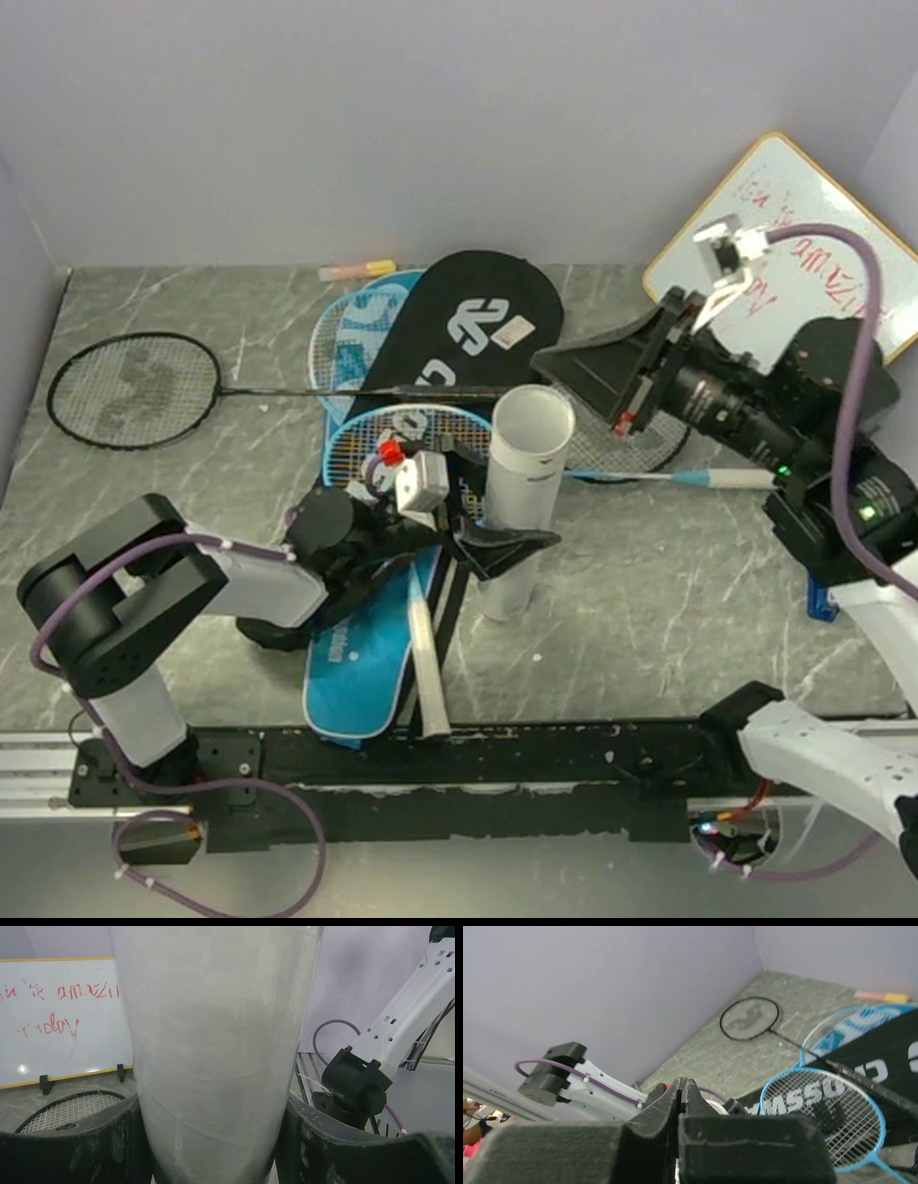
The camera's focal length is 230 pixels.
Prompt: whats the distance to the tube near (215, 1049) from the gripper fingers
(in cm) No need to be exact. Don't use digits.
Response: Nine centimetres

